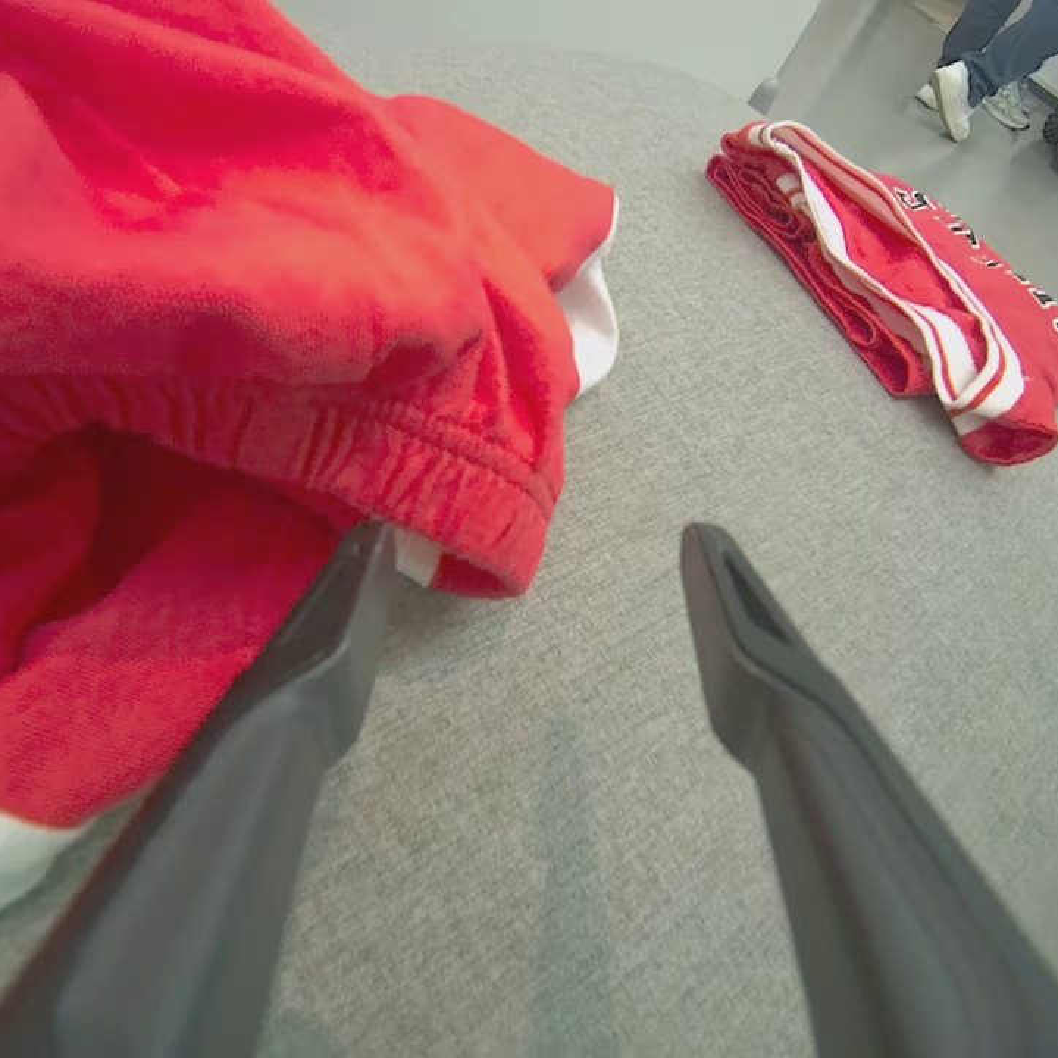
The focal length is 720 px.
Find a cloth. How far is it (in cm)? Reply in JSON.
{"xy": [963, 335], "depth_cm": 29.7}
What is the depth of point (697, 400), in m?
0.236
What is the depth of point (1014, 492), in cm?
29.5
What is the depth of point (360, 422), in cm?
10.0
